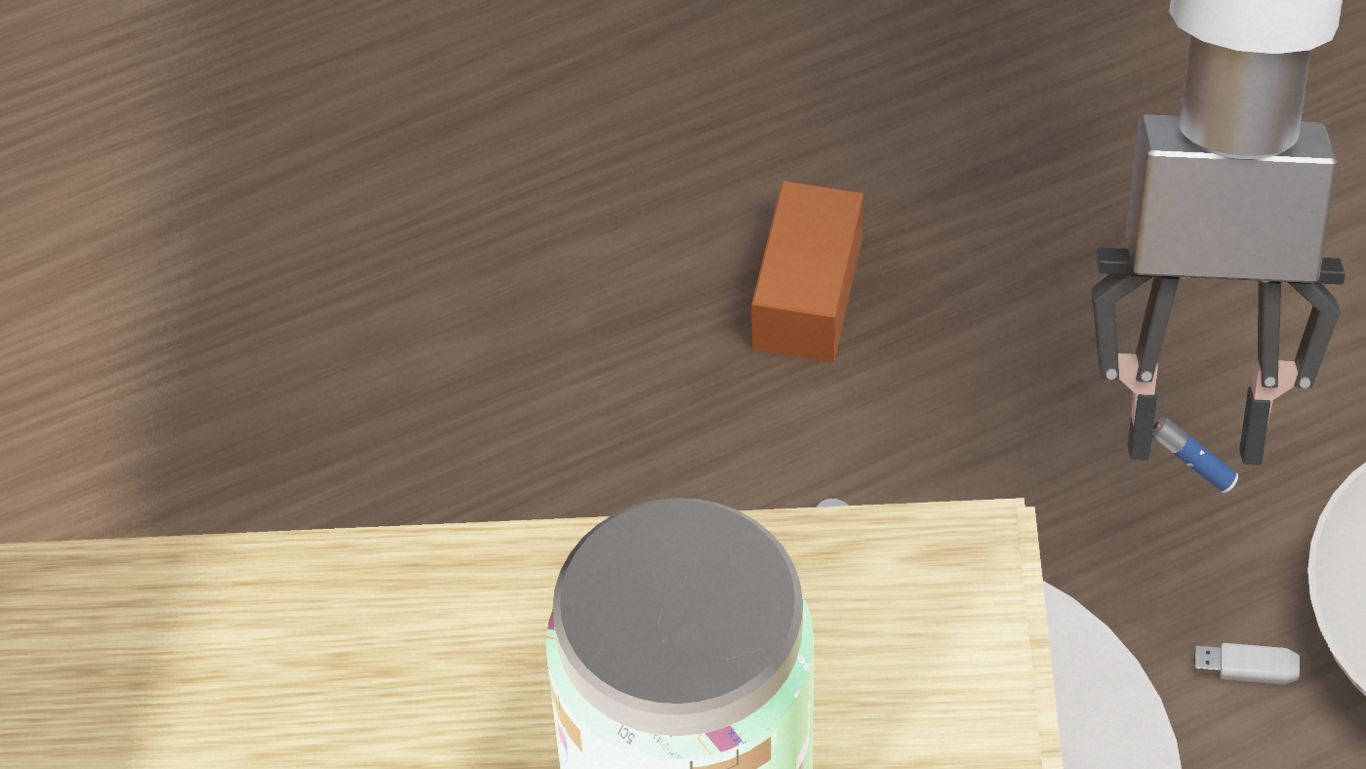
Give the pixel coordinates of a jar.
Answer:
(681,644)

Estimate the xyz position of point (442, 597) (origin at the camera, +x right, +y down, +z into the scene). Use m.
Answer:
(-0.071, 0.063, 1.023)

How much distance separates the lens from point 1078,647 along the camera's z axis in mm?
1594

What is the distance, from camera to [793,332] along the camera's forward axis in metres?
1.688

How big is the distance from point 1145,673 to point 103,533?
1.637 ft

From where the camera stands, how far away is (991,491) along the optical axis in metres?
1.660

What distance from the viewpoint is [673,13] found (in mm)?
1831

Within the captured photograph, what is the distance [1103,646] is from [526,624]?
625 millimetres

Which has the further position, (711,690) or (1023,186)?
(1023,186)

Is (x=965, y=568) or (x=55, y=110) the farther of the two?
(x=55, y=110)

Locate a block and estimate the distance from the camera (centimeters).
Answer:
[807,271], 168.5 centimeters

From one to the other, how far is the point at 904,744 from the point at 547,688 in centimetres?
10.5

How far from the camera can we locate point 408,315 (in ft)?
5.664

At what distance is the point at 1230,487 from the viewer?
1507 mm

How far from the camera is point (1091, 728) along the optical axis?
1.575 meters

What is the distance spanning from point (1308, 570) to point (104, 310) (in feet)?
1.995

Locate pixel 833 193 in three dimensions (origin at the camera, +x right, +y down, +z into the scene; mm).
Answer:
(75, -94, 1711)

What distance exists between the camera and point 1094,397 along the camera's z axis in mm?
1688

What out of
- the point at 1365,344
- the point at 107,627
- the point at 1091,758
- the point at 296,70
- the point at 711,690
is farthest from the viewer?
the point at 296,70
